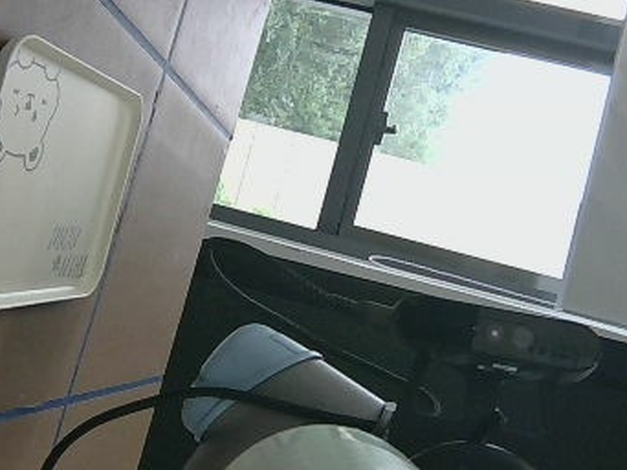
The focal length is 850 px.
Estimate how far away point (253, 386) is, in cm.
46.5
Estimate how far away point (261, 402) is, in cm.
45.9
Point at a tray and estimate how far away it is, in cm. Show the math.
Position in the image: (48, 173)
Opposite edges: (12, 306), (78, 61)
Apparent size = sqrt((78 - 12)^2 + (306 - 61)^2) = 254 px
Physical size ≈ 22.2 cm
Distance from the camera = focal length * physical size / apparent size = 850 * 22.2 / 254 = 74.3 cm
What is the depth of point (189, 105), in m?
1.12
